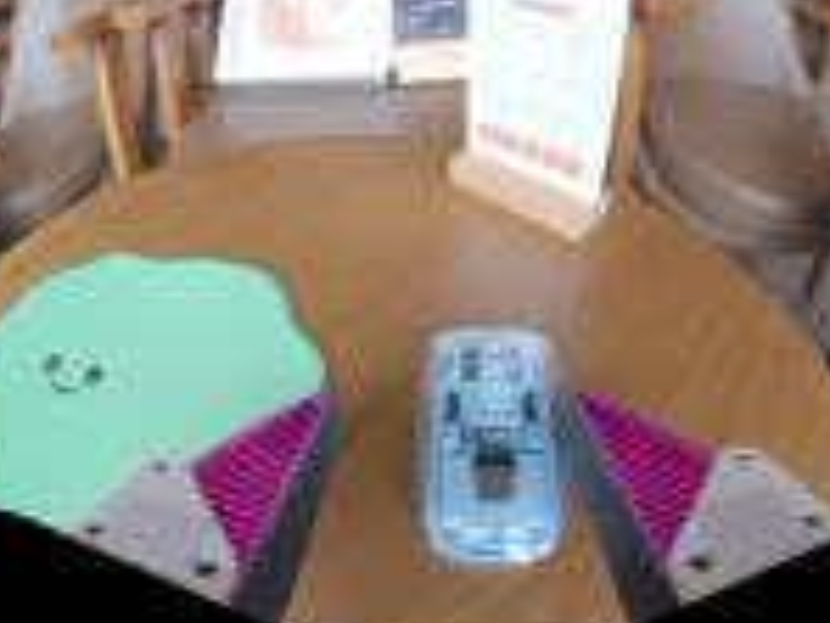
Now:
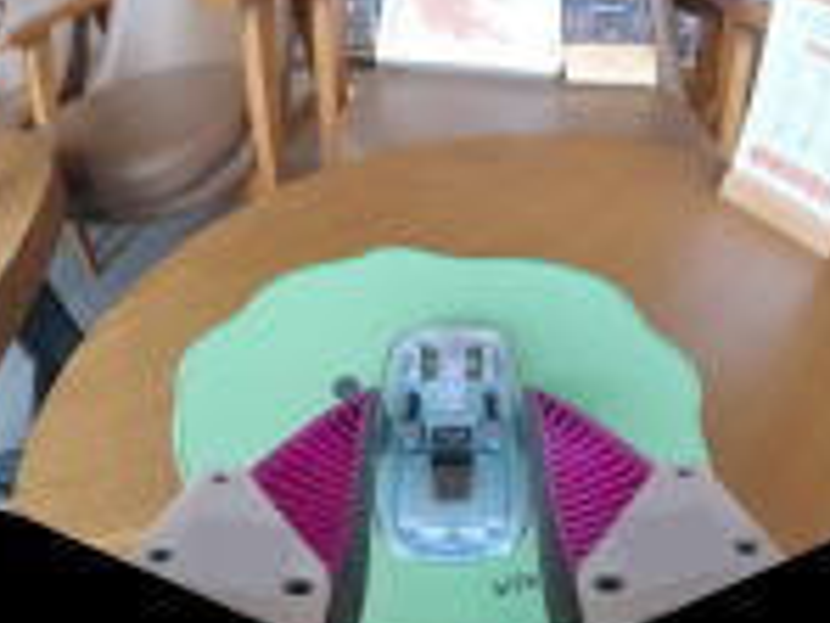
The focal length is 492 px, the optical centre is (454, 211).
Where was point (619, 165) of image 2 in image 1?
[351, 161]
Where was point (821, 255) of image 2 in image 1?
[569, 239]
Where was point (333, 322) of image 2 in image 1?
[59, 317]
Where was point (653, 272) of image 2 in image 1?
[329, 266]
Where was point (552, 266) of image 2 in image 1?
[231, 265]
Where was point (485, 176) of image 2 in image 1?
[216, 185]
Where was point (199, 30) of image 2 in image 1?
[79, 67]
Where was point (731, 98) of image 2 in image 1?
hidden
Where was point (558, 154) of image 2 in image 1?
[294, 157]
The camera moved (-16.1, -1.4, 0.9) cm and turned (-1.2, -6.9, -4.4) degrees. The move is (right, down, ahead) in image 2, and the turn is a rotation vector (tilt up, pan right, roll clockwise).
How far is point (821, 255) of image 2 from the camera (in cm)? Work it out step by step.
Same point in image 1: (569, 239)
Lens distortion: too large to triangulate
Depth ≈ 28.4 cm
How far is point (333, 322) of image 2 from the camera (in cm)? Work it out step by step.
Same point in image 1: (59, 317)
Lens distortion: too large to triangulate
Depth ≈ 24.8 cm
